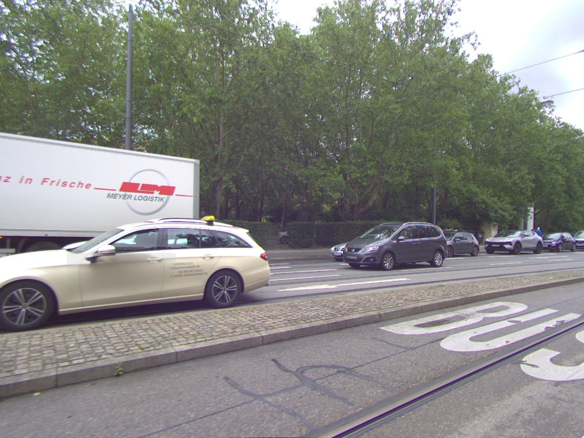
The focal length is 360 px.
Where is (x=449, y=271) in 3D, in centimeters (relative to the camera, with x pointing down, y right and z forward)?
(165, 518, 1215)

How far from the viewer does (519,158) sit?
4533cm

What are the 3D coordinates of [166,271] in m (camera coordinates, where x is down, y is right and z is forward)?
(0.81, -2.03, 5.71)

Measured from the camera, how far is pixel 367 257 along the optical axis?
12827mm

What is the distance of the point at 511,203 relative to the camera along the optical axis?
40.5 meters

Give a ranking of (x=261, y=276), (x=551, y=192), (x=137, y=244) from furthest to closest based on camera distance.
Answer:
(x=551, y=192), (x=261, y=276), (x=137, y=244)

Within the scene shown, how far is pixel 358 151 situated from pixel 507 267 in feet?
43.9

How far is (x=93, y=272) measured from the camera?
5.14 metres

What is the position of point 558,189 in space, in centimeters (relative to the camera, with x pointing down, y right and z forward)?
(-352, 3379, 4753)

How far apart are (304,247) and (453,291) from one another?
14.7 m

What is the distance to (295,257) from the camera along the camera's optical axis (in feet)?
55.8

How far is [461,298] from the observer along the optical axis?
7332 millimetres

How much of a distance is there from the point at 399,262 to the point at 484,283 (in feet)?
19.2

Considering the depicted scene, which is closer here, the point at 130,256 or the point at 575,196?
the point at 130,256

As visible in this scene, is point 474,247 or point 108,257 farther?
point 474,247

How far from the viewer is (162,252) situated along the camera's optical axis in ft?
18.9

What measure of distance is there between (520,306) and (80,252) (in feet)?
25.3

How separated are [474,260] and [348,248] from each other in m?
6.95

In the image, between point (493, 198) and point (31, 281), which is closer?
point (31, 281)

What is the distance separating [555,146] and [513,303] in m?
49.6

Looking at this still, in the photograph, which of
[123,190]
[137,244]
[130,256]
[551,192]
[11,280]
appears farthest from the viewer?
[551,192]

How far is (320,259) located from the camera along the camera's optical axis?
15889 mm

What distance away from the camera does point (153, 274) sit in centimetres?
562
